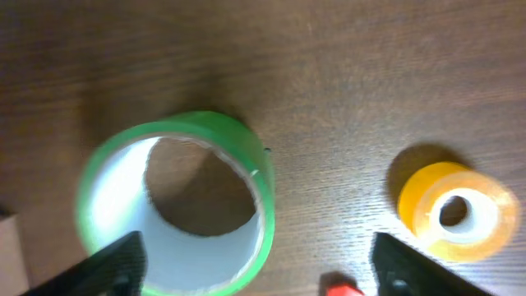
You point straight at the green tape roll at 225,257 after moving 2 centimetres to the left and 5 centimetres down.
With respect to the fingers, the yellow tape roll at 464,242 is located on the right.
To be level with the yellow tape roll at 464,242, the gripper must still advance 4 centimetres.
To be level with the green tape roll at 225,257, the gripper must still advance 4 centimetres.
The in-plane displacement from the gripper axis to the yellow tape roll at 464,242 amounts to 12 centimetres to the right and 4 centimetres down.
